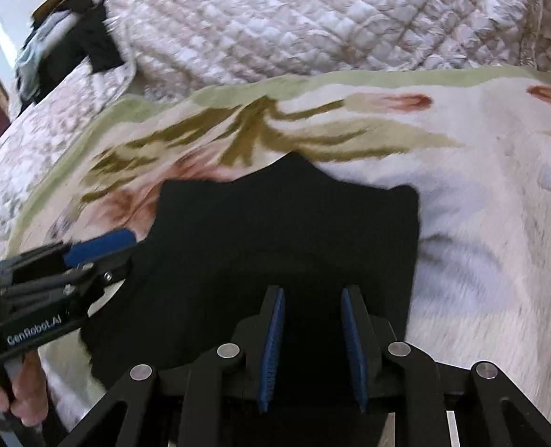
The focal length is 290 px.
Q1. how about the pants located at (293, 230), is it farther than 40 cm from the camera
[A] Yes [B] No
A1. [B] No

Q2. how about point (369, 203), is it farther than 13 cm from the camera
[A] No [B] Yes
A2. [B] Yes

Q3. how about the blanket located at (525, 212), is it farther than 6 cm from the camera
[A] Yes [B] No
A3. [A] Yes

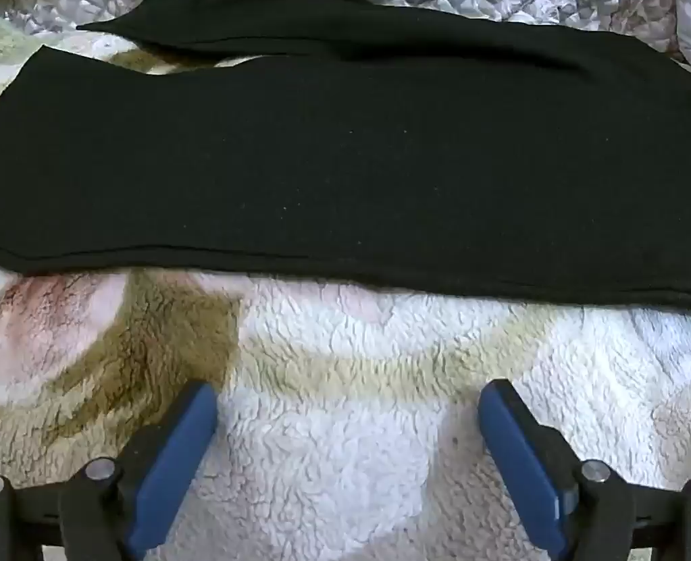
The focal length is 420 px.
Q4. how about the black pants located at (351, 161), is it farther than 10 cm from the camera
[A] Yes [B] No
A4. [A] Yes

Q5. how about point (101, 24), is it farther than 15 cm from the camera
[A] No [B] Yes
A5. [B] Yes

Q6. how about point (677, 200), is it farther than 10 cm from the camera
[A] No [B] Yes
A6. [B] Yes

